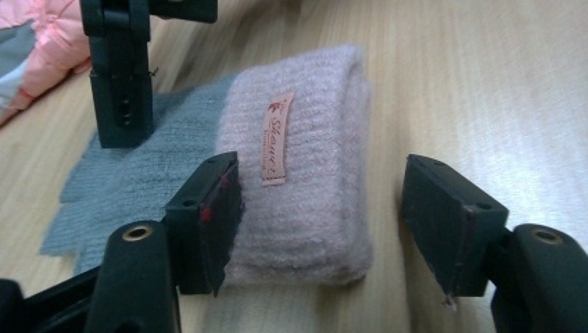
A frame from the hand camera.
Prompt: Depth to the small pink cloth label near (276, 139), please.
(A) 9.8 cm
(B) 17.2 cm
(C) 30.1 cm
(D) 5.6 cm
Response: (A)

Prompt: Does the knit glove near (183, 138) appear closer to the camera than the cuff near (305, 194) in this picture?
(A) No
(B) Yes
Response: (A)

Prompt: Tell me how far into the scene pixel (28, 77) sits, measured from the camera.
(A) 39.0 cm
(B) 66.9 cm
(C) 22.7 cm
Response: (C)

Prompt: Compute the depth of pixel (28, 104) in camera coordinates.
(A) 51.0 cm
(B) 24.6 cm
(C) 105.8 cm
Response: (B)

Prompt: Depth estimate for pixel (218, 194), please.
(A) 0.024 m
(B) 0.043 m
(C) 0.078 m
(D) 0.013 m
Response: (C)

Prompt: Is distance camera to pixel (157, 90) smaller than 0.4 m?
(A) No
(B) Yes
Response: (B)

